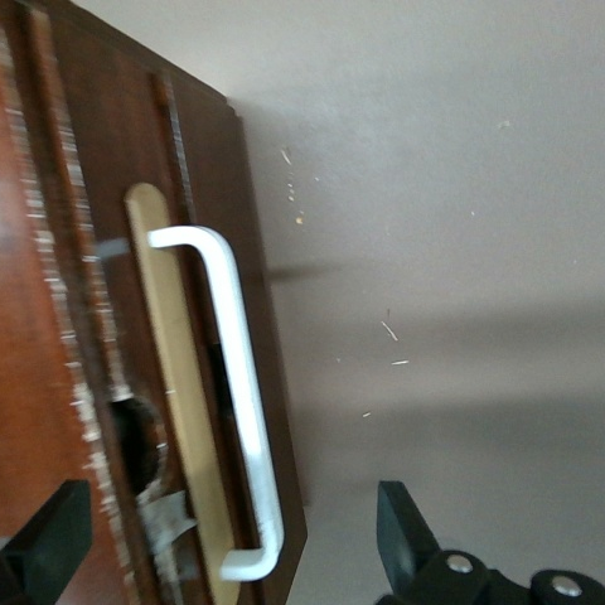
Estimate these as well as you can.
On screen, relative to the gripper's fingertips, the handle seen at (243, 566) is lower.
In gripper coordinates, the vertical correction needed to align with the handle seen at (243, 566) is 6.0 cm down.
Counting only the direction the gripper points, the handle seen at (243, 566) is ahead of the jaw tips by 5.1 cm.
